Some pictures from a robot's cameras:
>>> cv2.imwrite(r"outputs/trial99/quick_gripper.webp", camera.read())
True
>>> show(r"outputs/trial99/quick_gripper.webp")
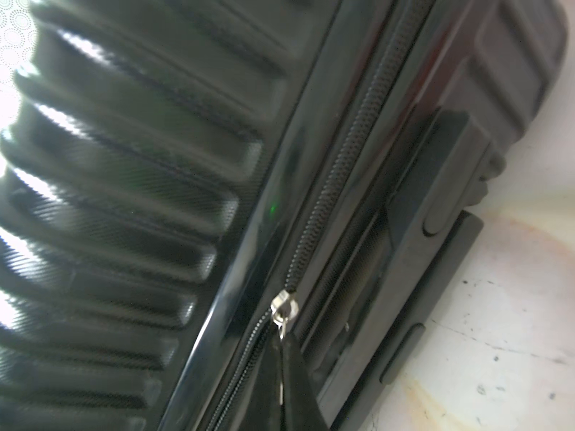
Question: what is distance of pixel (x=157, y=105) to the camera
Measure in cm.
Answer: Approx. 7.0 cm

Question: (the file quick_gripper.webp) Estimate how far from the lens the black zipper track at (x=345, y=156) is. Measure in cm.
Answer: Approx. 8.4 cm

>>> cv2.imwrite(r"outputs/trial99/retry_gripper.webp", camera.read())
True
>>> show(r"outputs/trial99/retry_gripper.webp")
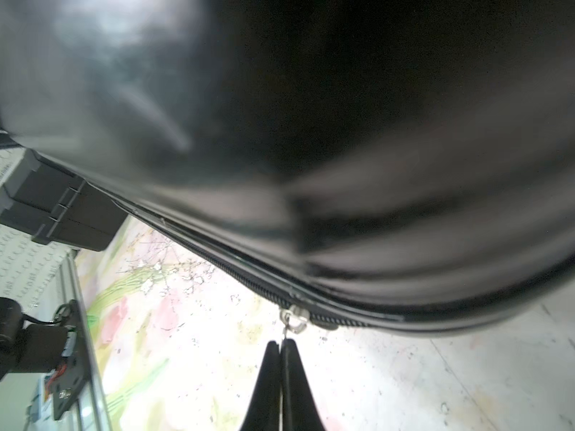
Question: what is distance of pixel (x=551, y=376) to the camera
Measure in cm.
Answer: Approx. 13.6 cm

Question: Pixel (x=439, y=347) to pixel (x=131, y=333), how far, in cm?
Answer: Approx. 37.5 cm

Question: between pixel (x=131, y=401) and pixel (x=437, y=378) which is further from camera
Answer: Pixel (x=131, y=401)

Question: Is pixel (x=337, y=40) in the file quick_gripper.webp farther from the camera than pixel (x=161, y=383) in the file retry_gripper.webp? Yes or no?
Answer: No

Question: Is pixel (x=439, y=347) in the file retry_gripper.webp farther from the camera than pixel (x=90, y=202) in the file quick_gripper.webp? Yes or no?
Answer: Yes

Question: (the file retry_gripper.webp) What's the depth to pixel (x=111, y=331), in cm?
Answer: Approx. 36.5 cm

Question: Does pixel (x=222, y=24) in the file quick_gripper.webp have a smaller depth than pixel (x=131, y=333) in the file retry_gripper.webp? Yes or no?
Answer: Yes

